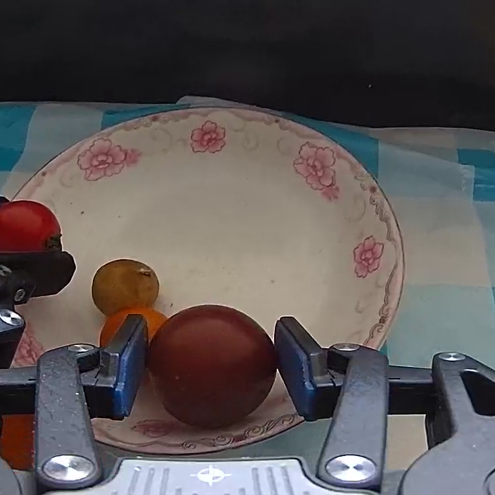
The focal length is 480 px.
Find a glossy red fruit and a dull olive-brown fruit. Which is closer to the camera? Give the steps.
Glossy red fruit: pixel (209, 360), depth ≈ 12.0 cm
Dull olive-brown fruit: pixel (122, 284), depth ≈ 19.5 cm
Comparison: 12.0 < 19.5
Closer to the camera: glossy red fruit
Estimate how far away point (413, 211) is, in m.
0.235
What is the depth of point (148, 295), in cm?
19.8
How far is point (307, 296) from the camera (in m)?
0.204
